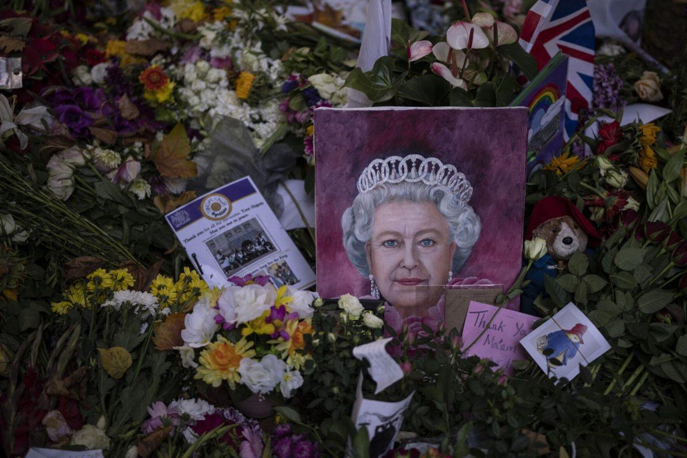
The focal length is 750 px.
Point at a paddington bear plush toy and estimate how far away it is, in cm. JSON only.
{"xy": [559, 242], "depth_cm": 135.5}
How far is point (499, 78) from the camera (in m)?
1.351
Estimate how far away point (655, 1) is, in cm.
184.7
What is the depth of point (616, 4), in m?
1.820
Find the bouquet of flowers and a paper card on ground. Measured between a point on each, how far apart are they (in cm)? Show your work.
Bouquet of flowers: at (249, 337), depth ≈ 118.7 cm
Paper card on ground: at (237, 237), depth ≈ 150.5 cm
Difference in the image plane ≈ 16.8 cm
Depth difference = 150.5 - 118.7 = 31.8 cm
Total distance = sqrt(difference in the image plane^2 + depth difference^2) = sqrt(16.8^2 + 31.8^2) = 36.0 cm
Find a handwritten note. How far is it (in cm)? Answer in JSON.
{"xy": [496, 334], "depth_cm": 131.8}
